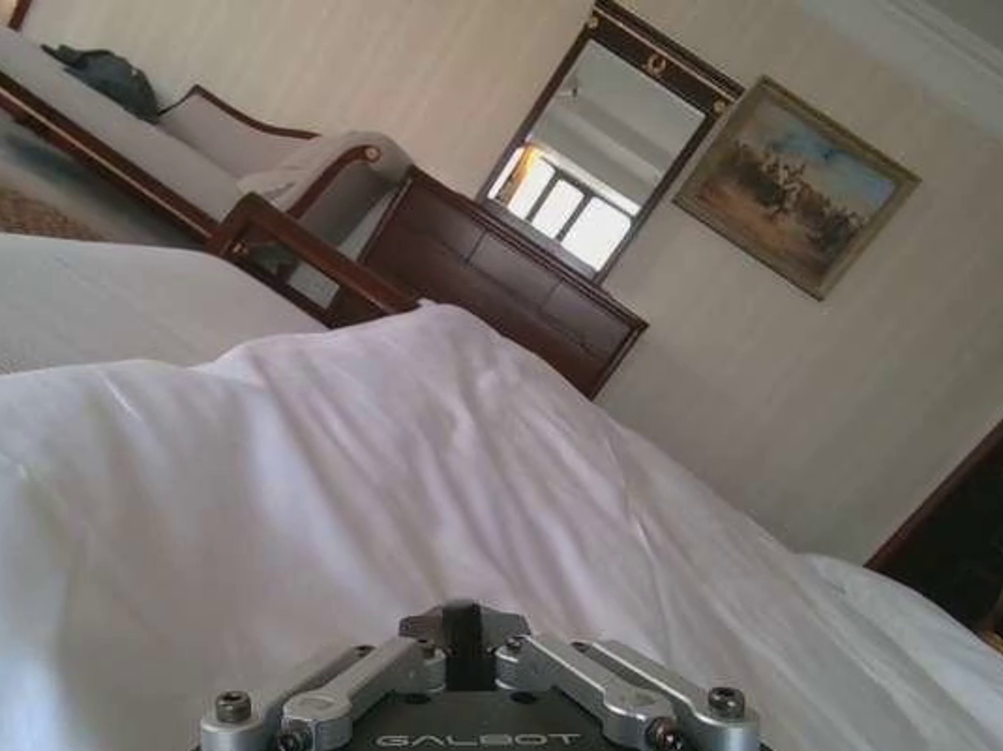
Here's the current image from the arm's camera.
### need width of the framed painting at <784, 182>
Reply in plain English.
Edge to edge, the framed painting at <784, 182> spans 82 cm.

